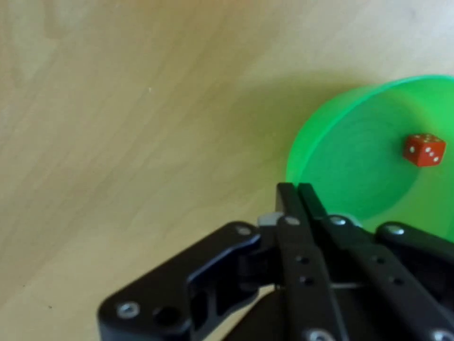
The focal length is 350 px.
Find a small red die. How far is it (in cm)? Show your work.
Pixel: (425, 146)
Edge pixels: (421, 166), (426, 133)
Size in the image = √((426 − 421)² + (166 − 133)²) = 33 px
True size ≈ 1.9 cm
Depth = focal length × true size ÷ size in the image = 350 × 1.9 ÷ 33 = 20.2 cm
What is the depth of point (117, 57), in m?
0.188
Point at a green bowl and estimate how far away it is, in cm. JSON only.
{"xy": [444, 198], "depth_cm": 20.1}
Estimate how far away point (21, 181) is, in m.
0.211
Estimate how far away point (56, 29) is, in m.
0.181
